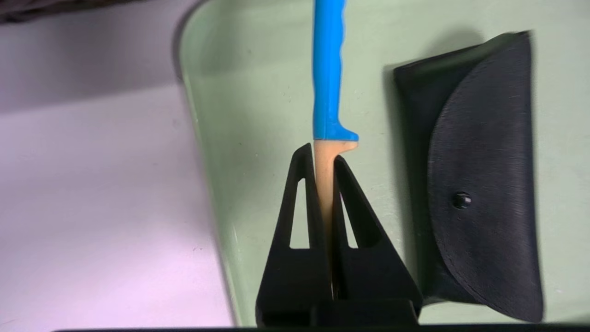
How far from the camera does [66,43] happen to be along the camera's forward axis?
0.577 feet

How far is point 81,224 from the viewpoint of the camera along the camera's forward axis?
7.46 inches

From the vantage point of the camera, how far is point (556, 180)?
0.212 meters

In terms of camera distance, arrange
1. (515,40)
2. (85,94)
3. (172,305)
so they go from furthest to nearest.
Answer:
1. (172,305)
2. (85,94)
3. (515,40)

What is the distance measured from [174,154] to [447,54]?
0.186 metres

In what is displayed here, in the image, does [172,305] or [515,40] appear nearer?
[515,40]

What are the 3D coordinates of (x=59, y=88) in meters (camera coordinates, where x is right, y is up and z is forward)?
(-0.143, 0.048, 0.179)

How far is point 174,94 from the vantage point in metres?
0.185

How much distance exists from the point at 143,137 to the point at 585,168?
30.7cm

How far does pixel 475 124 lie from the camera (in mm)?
167

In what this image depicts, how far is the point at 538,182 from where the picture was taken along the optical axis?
0.211 m

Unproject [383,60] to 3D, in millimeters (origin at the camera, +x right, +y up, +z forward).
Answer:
(57, 69, 190)

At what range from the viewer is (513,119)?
0.164 m

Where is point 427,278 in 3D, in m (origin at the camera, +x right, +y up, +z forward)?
(0.090, -0.074, 0.199)

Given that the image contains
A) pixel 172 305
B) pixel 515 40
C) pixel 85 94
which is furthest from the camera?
pixel 172 305

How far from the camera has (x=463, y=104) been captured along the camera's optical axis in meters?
0.167

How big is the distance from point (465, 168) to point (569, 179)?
10.8cm

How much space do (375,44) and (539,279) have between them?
0.577 feet

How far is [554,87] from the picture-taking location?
203 millimetres

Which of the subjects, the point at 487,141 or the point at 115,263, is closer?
the point at 487,141

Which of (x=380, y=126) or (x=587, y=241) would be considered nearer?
(x=380, y=126)

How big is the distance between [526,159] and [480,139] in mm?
28

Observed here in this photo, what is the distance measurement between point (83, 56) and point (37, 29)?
0.093 feet
